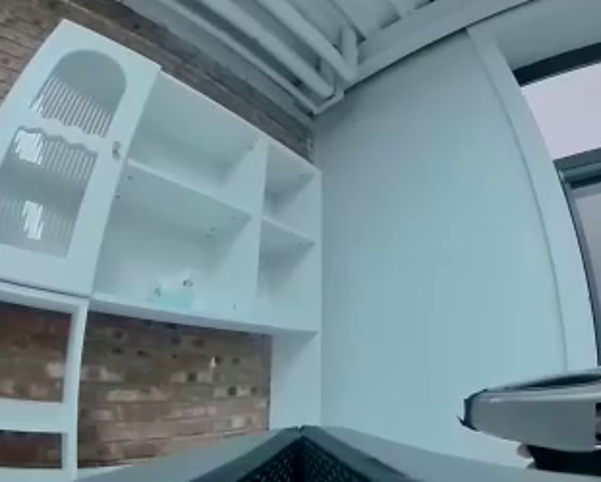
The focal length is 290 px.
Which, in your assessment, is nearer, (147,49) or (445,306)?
(445,306)

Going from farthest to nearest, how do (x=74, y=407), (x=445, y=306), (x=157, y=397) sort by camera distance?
(x=445, y=306) → (x=157, y=397) → (x=74, y=407)

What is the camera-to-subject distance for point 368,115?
1.506 meters

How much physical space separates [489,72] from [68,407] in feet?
5.871

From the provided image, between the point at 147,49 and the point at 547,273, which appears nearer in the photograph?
the point at 547,273

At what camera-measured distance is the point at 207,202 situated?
2.604ft

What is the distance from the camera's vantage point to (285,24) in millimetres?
1132

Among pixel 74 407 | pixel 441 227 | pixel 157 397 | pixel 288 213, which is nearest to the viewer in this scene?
pixel 74 407

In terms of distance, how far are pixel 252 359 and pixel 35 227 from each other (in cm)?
87.2

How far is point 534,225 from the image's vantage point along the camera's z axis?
828mm

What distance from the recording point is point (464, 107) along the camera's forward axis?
3.732ft

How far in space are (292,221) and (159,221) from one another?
1.662 feet

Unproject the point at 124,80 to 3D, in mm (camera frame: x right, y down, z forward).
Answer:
(-436, -413, 640)

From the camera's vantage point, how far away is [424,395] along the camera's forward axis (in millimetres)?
883

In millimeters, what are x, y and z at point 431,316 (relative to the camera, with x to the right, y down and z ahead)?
(474, 263, 967)

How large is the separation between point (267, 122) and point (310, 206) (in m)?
0.660

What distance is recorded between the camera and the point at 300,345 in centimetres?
97.9

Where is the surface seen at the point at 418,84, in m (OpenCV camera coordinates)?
(0.580, -0.799, 1.346)

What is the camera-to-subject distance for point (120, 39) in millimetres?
979

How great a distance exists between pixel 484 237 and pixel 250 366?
1.004 metres

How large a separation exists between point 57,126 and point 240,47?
3.383 ft

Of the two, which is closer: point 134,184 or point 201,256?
point 134,184

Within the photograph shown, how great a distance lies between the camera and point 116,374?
2.356 feet
